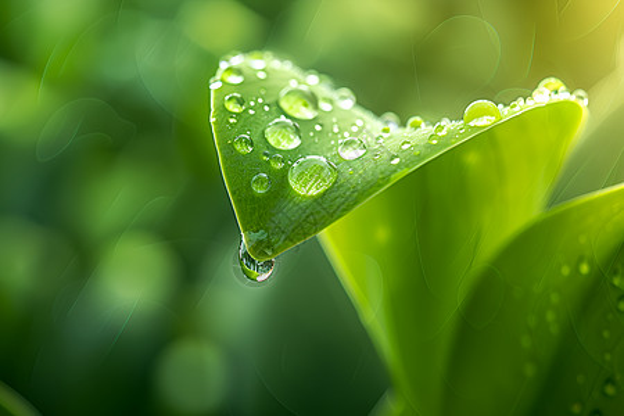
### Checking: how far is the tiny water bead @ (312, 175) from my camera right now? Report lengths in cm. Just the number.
9.7

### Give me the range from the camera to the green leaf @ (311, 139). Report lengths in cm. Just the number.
10.5

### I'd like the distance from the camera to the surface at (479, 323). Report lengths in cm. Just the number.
11.6

